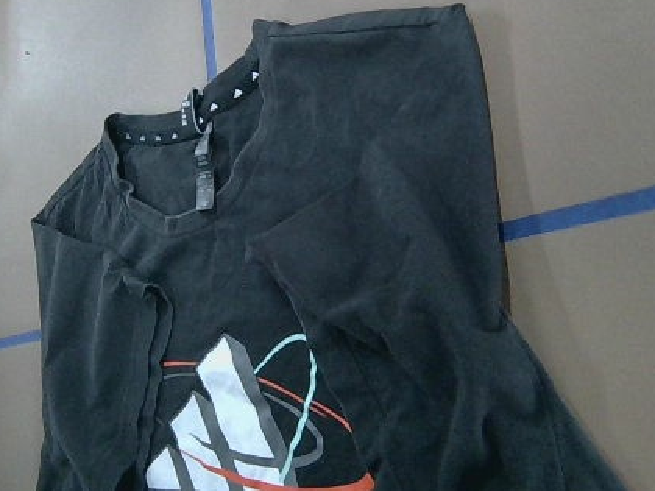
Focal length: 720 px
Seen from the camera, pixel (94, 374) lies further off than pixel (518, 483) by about 24.3 cm.
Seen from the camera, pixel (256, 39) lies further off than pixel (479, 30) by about 9.5 cm.
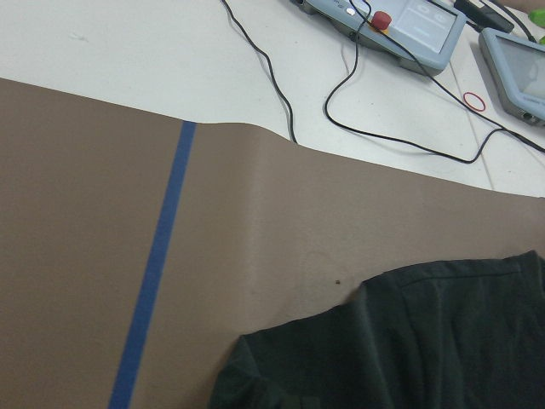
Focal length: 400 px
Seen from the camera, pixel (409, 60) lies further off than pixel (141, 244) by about 37.9 cm.
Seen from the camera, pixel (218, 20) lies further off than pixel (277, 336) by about 33.8 cm.
